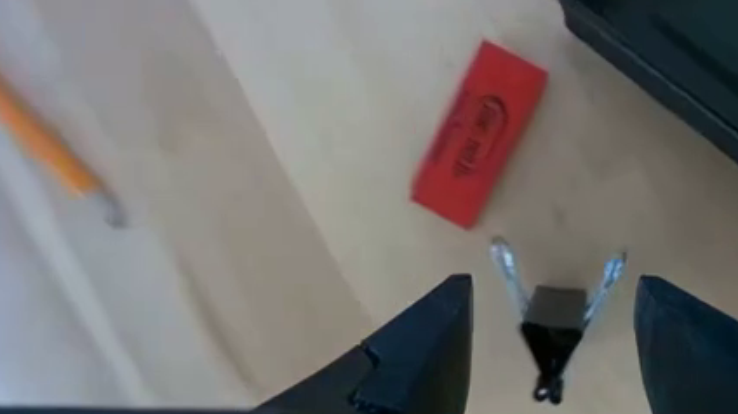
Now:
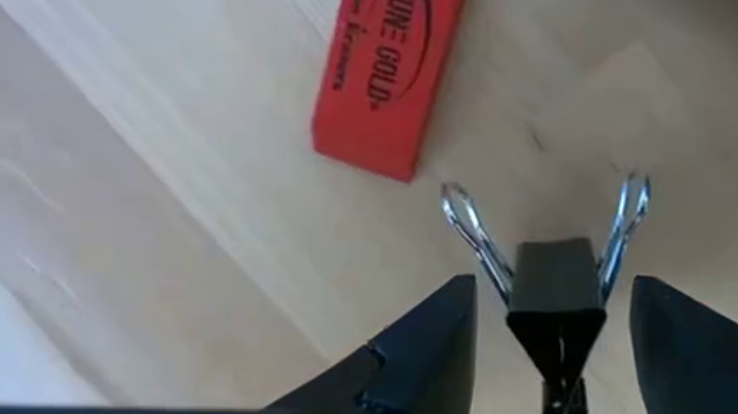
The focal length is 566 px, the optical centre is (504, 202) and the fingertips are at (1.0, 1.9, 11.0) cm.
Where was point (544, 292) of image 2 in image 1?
[547, 315]
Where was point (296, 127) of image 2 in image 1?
[401, 181]
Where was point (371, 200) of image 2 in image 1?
[442, 238]
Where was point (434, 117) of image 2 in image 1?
[495, 189]
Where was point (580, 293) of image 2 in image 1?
[571, 319]
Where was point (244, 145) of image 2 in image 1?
[362, 186]
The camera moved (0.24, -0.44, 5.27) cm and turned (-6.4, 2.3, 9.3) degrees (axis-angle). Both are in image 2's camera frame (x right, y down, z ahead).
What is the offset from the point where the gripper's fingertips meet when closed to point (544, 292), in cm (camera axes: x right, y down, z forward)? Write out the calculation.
In image 1: (547, 315)
Lens distortion: small
Corrected for the turn = (547, 315) rotated by (6.4, -2.3, -9.3) degrees = (536, 244)
Disparity in y = 244 - 292 = -48 px
Pixels from centre = 244 - 202 = 42 px
Depth = (focal length * move down - pixels from centre * move ahead) / disparity = (566 * (-0.44) - 42 * 5.27) / (-48) = (-249.04 - 221.34) / (-48) = -470.38 / (-48) = 9.8 cm
Right of the camera = (x - centre x) * depth / focal length = (544 - 504) * 9.8 / 566 = 0.7 cm
Down from the camera = (y - centre y) * depth / focal length = (292 - 202) * 9.8 / 566 = 1.6 cm
Offset = (right, down, depth) - fingertips = (0.7, 1.6, 9.8) - (1.0, 1.9, 11.0) = (-0.3, -0.3, -1.2) cm
Between the fingers? yes
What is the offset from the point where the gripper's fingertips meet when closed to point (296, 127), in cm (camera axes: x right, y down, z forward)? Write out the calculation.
In image 1: (401, 181)
Lens distortion: small
Corrected for the turn = (401, 181) rotated by (6.4, -2.3, -9.3) degrees = (369, 136)
Disparity in x = 369 - 296 = 73 px
Pixels from centre = 369 - 504 = -135 px
Depth = (focal length * move right - pixels from centre * move ahead) / disparity = (566 * 0.24 - (-135) * 5.27) / 73 = (135.84 - (-711.45)) / 73 = 847.29 / 73 = 11.6 cm
Right of the camera = (x - centre x) * depth / focal length = (296 - 504) * 11.6 / 566 = -4.3 cm
Down from the camera = (y - centre y) * depth / focal length = (127 - 202) * 11.6 / 566 = -1.5 cm
Offset = (right, down, depth) - fingertips = (-4.3, -1.5, 11.6) - (1.0, 1.9, 11.0) = (-5.3, -3.4, 0.6) cm
Between the fingers? no
